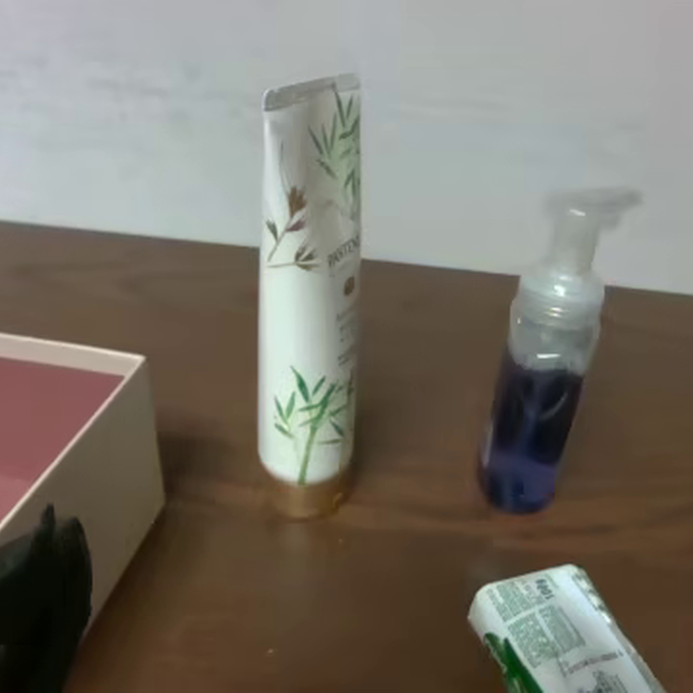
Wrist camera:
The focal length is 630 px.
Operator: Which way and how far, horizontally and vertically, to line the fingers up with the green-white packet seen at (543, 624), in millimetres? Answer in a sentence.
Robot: To aim the arm at the green-white packet seen at (543, 624), jog it 59 millimetres right and 134 millimetres down.
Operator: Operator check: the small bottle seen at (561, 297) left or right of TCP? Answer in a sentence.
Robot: In the photo, the small bottle seen at (561, 297) is found to the right of the gripper.
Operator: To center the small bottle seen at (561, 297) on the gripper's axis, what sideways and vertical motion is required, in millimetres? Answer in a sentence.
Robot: The in-plane displacement from the gripper axis to the small bottle seen at (561, 297) amounts to 77 millimetres right and 31 millimetres down.
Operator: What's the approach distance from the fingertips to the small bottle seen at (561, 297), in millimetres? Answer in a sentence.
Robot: The gripper's remaining advance to be level with the small bottle seen at (561, 297) is 205 millimetres.
